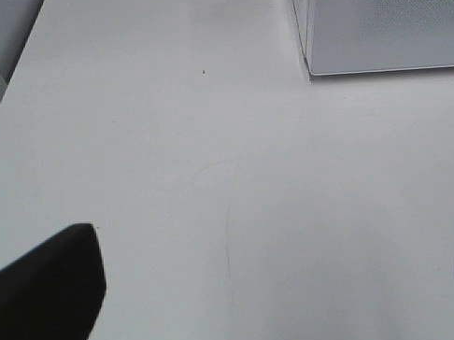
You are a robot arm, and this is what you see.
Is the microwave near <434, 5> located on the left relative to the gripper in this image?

No

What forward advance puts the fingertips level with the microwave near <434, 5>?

The remaining forward travel before the fingers are even with the microwave near <434, 5> is 39.1 centimeters.

